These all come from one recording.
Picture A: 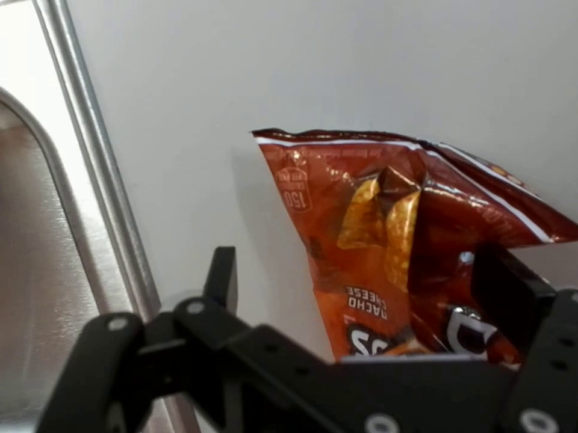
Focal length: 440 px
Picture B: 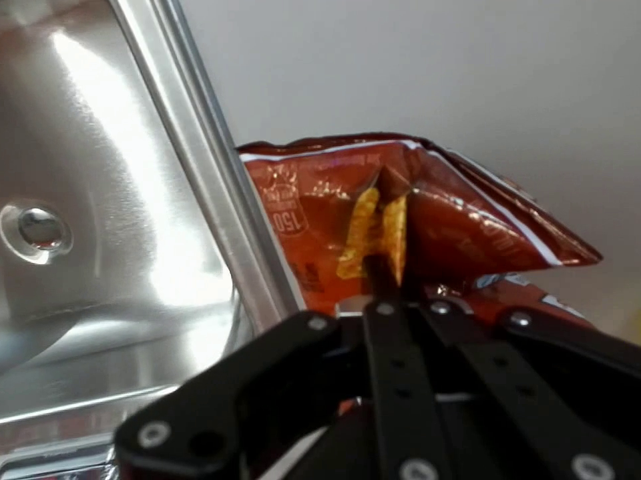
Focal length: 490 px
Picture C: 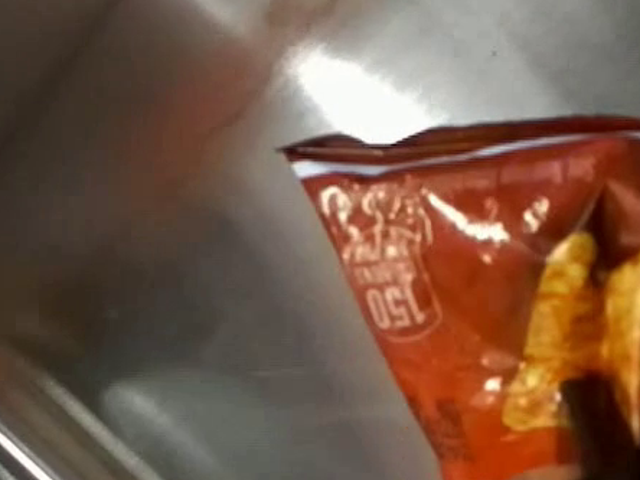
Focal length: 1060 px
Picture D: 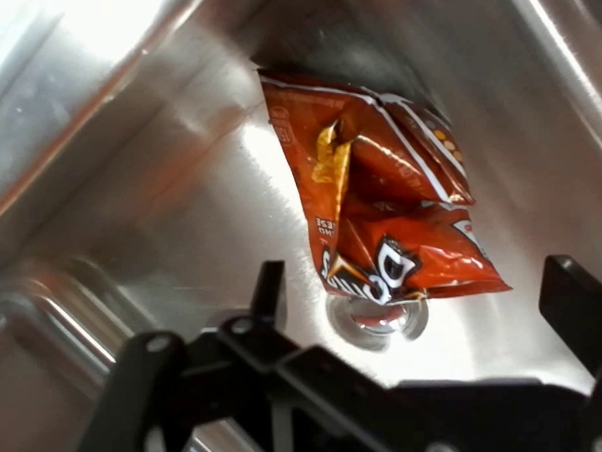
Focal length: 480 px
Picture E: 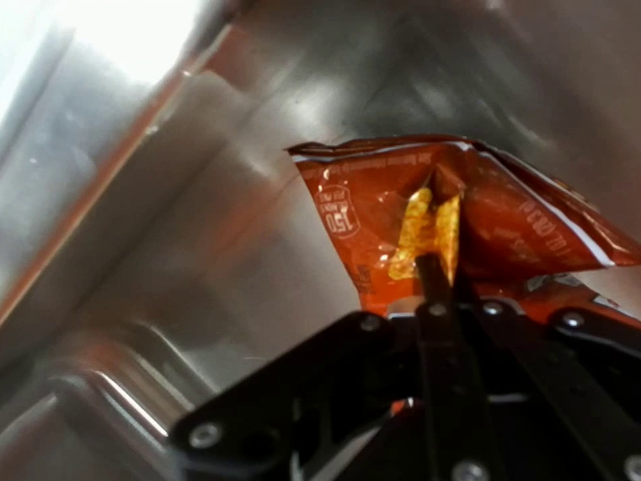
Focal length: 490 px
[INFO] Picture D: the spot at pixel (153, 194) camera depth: 29.1 cm
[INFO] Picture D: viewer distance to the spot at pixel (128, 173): 27.3 cm
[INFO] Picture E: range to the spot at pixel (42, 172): 13.0 cm
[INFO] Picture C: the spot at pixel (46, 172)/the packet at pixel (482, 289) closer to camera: The packet at pixel (482, 289)
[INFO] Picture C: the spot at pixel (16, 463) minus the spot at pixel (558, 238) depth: 15.4 cm
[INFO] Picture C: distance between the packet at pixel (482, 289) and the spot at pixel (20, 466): 19.3 cm
